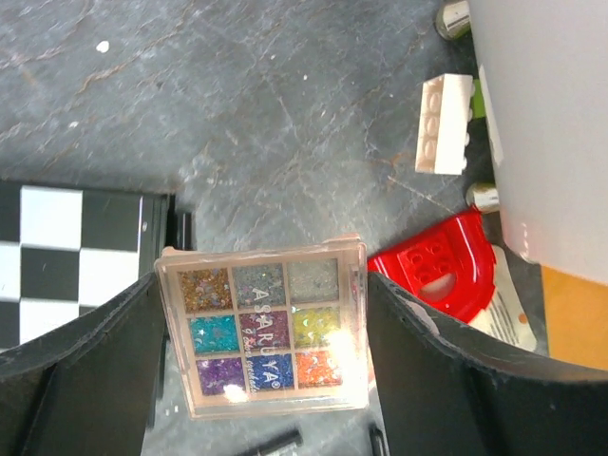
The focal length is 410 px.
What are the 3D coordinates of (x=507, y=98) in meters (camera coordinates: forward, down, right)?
(0.209, -0.064, 0.099)

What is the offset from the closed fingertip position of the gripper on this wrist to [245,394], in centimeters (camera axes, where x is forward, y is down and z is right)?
(0.7, 4.5, -0.8)

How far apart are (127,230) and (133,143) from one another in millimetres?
65

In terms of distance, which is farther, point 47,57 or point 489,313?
point 489,313

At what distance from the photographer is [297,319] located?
0.148m

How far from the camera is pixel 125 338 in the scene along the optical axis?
0.320 feet

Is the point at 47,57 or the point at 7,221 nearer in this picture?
the point at 7,221

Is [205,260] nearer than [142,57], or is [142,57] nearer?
[205,260]

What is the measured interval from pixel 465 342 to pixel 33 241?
25.0cm

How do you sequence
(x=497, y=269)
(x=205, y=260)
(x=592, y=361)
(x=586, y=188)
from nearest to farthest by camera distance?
(x=205, y=260)
(x=586, y=188)
(x=592, y=361)
(x=497, y=269)

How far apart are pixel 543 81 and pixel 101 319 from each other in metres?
0.192

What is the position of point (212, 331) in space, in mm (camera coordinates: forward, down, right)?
(147, 38, -34)

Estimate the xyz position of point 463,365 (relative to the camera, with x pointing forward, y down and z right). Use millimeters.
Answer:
(74, 24, 28)

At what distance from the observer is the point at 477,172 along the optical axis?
31.6cm

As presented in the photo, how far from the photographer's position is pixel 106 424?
8.6 centimetres

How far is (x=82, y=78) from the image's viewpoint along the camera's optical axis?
0.260 meters

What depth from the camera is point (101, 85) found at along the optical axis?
263mm

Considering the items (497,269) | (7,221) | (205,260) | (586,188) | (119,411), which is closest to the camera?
(119,411)

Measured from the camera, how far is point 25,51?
0.827 ft

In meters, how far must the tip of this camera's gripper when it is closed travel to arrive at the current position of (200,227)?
0.155

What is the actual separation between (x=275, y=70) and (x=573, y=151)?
0.601 ft

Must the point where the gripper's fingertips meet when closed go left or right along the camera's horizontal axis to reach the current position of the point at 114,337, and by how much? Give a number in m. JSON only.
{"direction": "left", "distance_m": 0.029}

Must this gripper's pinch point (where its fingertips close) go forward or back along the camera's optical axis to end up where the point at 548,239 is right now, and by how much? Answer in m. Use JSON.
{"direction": "forward", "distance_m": 0.052}

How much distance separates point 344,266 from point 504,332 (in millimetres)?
257

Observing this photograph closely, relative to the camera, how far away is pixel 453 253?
0.307 metres

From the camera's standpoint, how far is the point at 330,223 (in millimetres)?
305

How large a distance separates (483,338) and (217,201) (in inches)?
8.93
